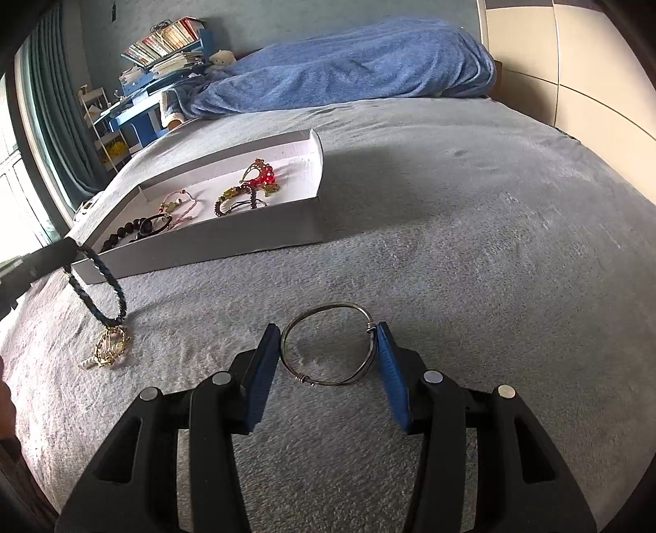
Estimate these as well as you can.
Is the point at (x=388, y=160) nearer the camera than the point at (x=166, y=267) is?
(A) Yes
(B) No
B
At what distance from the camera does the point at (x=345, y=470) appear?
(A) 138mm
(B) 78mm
B
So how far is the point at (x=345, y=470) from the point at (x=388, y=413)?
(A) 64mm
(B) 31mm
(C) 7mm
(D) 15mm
B
